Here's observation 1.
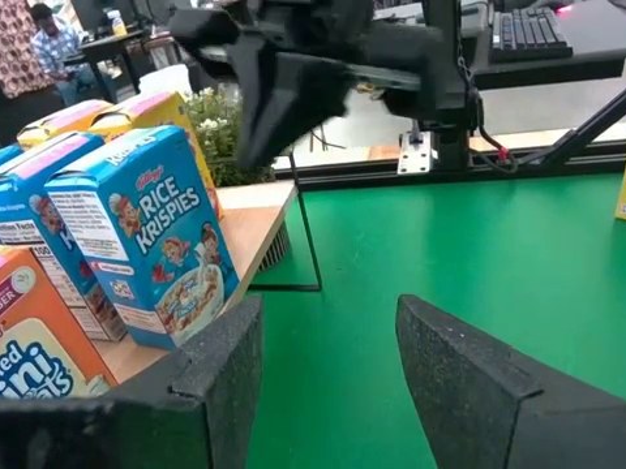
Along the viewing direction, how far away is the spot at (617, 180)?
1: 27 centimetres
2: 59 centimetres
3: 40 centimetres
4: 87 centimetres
2

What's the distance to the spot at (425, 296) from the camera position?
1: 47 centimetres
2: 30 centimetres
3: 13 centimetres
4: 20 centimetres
1

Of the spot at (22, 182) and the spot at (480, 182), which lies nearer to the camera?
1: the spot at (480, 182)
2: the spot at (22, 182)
2

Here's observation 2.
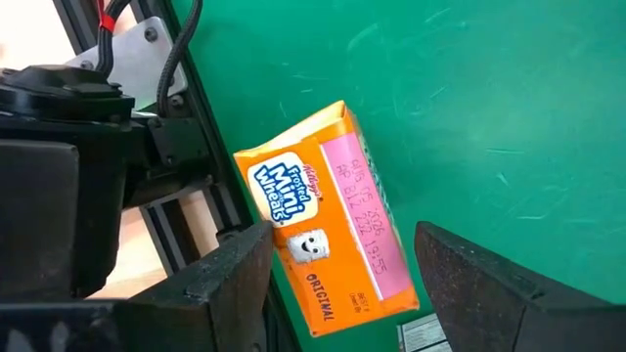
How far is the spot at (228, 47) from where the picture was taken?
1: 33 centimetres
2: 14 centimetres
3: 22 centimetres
3

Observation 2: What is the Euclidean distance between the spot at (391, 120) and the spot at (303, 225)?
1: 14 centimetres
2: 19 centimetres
1

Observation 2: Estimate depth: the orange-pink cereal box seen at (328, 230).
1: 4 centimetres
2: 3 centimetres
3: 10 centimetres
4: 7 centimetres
3

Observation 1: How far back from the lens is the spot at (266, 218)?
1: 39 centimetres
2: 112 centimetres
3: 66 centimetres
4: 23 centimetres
1

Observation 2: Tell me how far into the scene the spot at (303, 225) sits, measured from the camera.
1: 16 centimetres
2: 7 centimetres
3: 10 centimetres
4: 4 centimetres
3

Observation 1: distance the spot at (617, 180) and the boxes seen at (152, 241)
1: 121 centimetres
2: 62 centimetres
2

